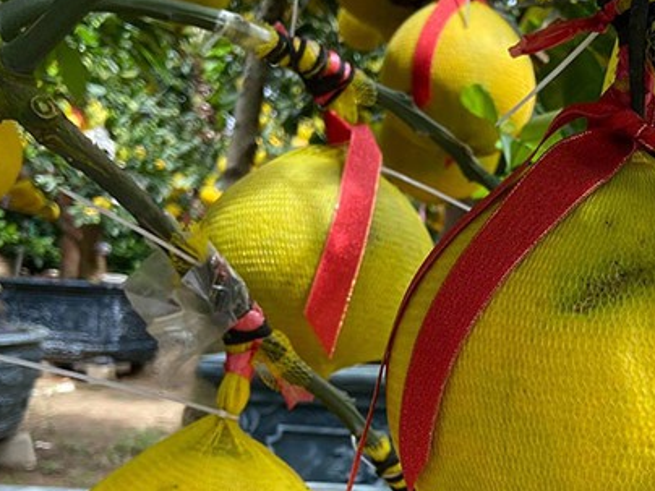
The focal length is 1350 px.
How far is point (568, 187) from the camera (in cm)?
53.5
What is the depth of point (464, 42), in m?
1.054
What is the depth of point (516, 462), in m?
0.516
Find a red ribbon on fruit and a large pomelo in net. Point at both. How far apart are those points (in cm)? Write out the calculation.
Red ribbon on fruit: pixel (516, 242), depth ≈ 52.8 cm
Large pomelo in net: pixel (612, 384), depth ≈ 50.4 cm
Difference across the image ≈ 6.6 cm
Depth difference = 52.8 − 50.4 = 2.4 cm
Total distance = √(difference across the image² + depth difference²) = √(6.6² + 2.4²) = 7.0 cm
